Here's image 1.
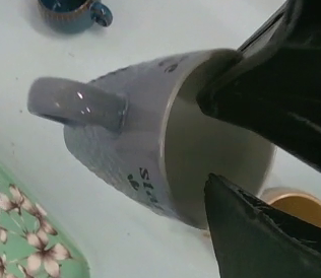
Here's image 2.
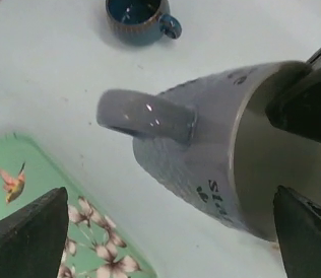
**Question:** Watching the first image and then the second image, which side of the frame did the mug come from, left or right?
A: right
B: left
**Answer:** B

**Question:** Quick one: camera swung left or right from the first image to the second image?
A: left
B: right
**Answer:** A

